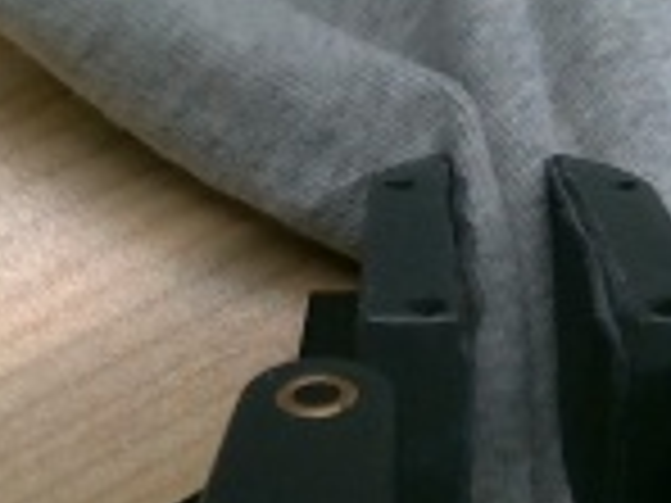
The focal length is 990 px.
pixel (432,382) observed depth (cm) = 7.5
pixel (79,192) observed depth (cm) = 11.1
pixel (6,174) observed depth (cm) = 11.0
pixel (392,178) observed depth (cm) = 9.2
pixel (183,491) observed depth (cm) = 10.3
